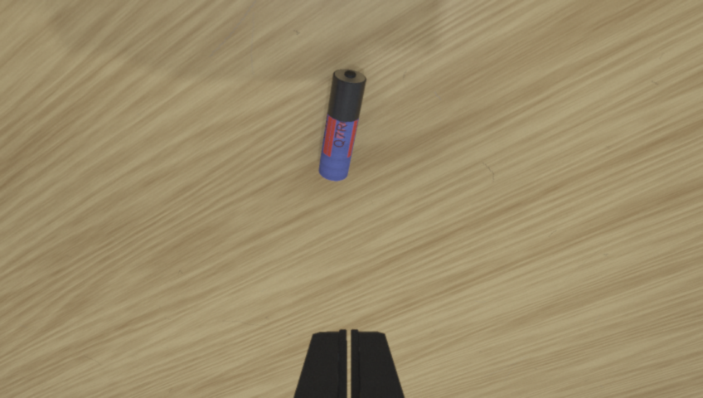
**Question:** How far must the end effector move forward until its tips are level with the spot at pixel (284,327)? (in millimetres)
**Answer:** Looks like 125 millimetres.

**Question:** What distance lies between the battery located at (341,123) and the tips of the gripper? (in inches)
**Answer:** About 4.3 inches from the battery located at (341,123).

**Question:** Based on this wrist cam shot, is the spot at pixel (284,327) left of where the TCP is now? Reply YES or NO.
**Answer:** YES

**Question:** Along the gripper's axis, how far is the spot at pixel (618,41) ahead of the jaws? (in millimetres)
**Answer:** Around 126 millimetres to go.

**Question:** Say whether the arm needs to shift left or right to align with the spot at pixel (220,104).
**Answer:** Hmm, left.

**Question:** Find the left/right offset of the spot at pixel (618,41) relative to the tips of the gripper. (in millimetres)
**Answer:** 113 millimetres right, more or less.

